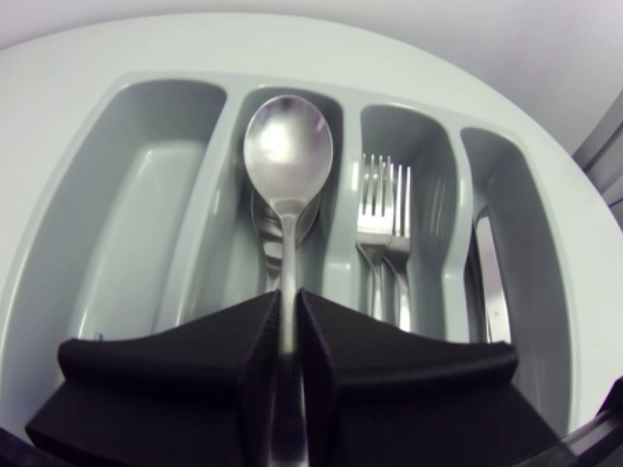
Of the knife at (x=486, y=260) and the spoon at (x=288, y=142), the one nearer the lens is the spoon.
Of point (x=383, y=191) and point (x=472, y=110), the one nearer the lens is point (x=383, y=191).
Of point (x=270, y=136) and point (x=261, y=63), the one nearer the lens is point (x=270, y=136).
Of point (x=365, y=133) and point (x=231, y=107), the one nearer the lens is point (x=231, y=107).
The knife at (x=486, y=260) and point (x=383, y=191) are eighty-five millimetres apart.
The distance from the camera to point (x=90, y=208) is one hundred forty-six millimetres.
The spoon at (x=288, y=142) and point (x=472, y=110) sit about two hundred sixty-two millimetres from each other.
